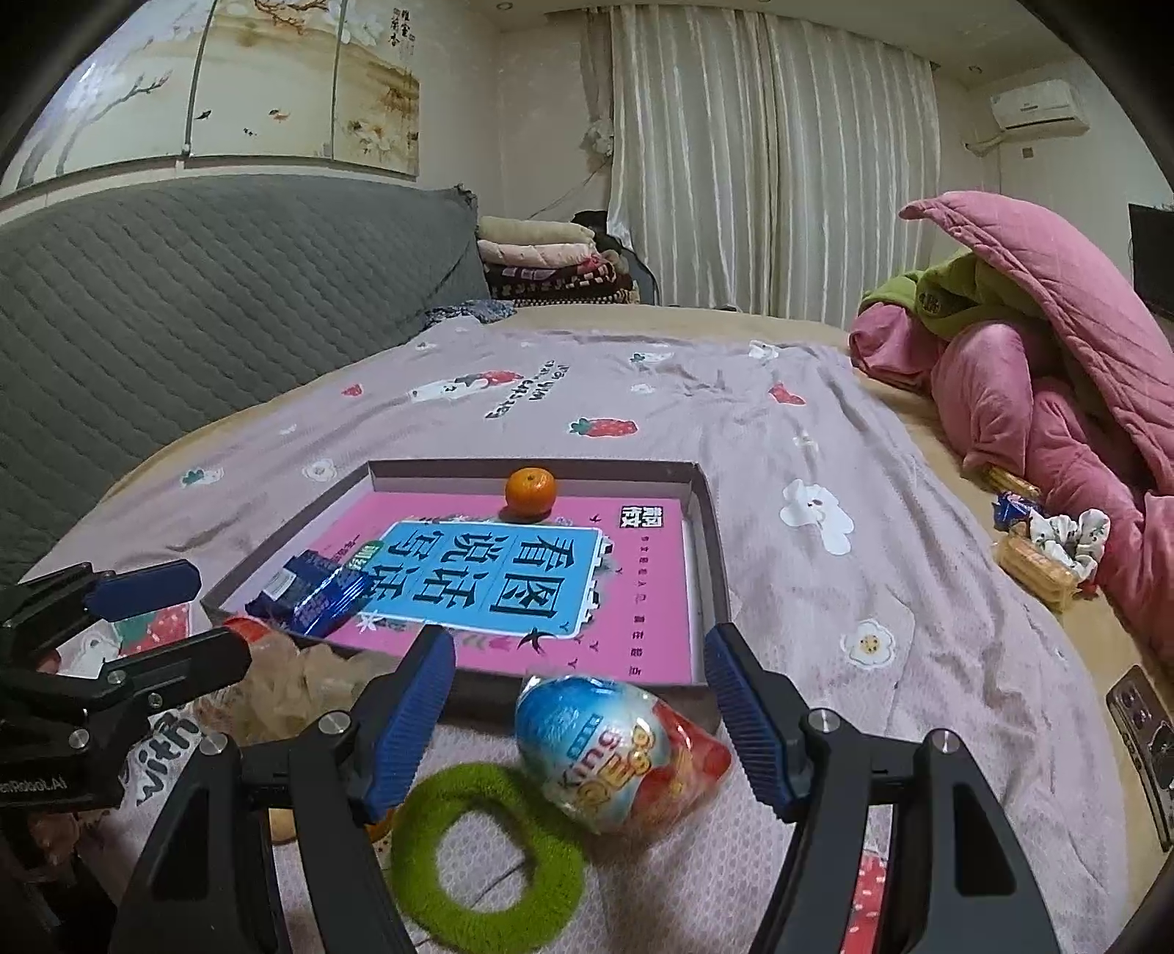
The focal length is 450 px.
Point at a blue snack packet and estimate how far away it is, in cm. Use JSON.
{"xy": [315, 591], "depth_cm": 21.8}
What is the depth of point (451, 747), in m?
0.17
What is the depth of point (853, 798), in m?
0.05
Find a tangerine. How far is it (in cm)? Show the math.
Location: (530, 492)
Endpoints: (505, 492), (556, 492)
Span in pixels = 556 - 505 = 51 px
Physical span ≈ 3.8 cm
Distance = focal length * physical span / span in pixels = 450 * 3.8 / 51 = 33.5 cm
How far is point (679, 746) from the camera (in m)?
0.13
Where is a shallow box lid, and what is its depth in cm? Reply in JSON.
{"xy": [715, 565], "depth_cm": 23.8}
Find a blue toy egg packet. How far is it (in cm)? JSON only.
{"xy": [609, 752], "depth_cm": 12.1}
